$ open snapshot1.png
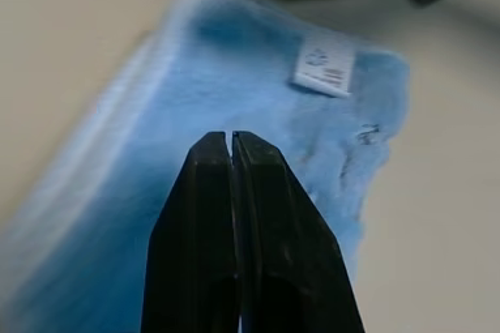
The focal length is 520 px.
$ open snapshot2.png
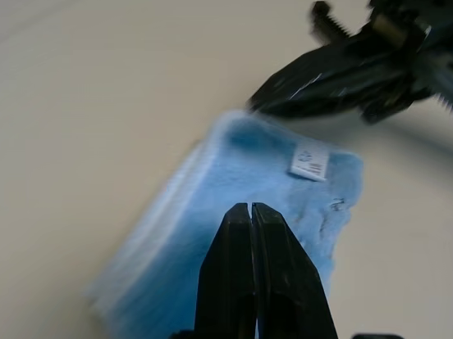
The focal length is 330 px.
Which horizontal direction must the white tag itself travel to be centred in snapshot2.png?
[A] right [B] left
B
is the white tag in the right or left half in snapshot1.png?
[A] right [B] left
A
